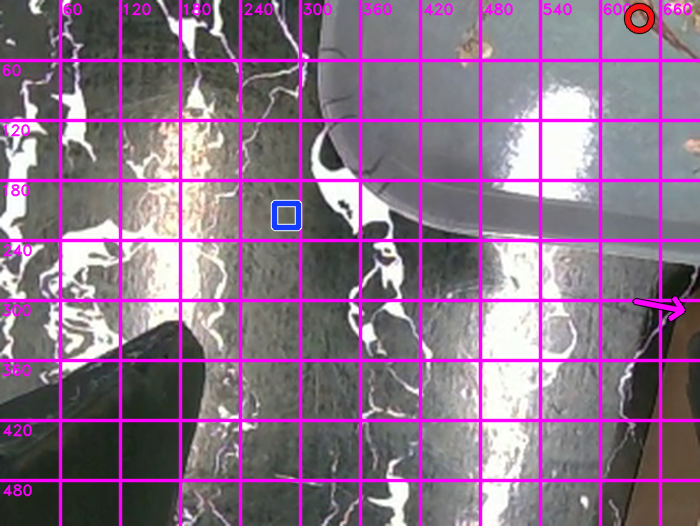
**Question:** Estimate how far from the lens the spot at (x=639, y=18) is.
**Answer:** Approx. 252 mm.

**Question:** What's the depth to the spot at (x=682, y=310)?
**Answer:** Approx. 271 mm.

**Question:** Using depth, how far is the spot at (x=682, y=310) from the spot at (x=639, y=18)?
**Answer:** Approx. 94 mm.

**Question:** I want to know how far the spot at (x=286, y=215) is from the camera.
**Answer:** Approx. 271 mm.

